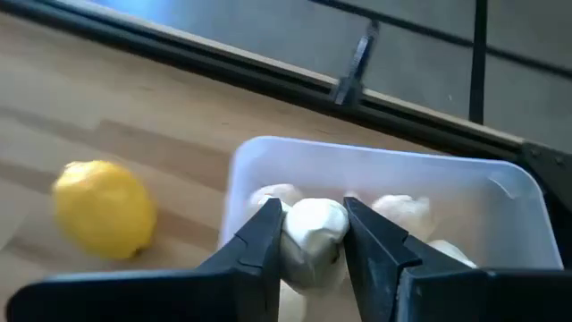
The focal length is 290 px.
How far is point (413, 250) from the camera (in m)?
0.067
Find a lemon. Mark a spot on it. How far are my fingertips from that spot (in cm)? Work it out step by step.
Where the fingertips would meet: pixel (319, 211), depth: about 10.9 cm
Lemon: pixel (105, 214), depth: about 17.0 cm
Forward = object depth - fingertip depth = 17.0 - 10.9 = 6.1 cm
Right of the fingertips: about -12.0 cm
Down from the fingertips: about 1.2 cm
Total distance = sqrt(forward^2 + right^2 + down^2) = sqrt(6.1^2 + (-12.0)^2 + 1.2^2) = 13.5 cm
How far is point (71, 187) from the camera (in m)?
0.170
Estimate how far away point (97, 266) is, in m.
0.195
